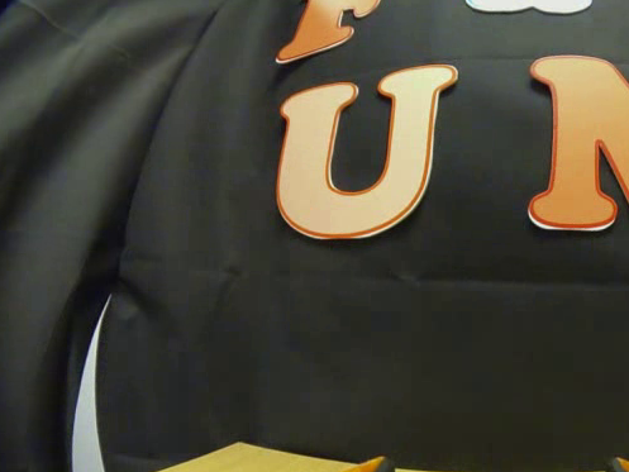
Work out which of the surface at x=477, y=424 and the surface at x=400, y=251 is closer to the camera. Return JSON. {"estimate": "surface at x=477, y=424"}
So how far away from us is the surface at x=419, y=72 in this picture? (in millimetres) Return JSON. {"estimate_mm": 657}
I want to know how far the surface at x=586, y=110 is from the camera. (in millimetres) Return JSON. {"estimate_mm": 504}
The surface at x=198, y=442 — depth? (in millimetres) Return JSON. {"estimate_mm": 714}
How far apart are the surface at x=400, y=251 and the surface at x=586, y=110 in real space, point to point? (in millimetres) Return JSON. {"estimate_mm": 390}
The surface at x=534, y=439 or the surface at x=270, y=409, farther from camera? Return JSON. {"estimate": "surface at x=270, y=409"}
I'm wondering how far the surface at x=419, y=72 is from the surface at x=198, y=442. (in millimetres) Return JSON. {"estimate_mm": 888}
